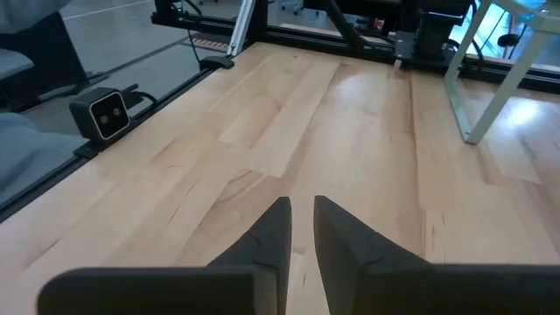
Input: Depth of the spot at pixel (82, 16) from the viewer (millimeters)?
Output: About 3236mm from the camera.
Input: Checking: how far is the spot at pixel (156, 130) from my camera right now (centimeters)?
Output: The spot at pixel (156, 130) sits about 34.6cm away.
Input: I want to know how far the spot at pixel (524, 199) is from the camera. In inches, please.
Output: About 11.5in from the camera.
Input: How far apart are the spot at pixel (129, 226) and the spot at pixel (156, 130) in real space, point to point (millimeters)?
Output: Straight line: 143mm.
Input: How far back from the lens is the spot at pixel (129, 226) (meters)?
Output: Approximately 0.238m.
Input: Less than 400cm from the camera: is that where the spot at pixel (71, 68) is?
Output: yes
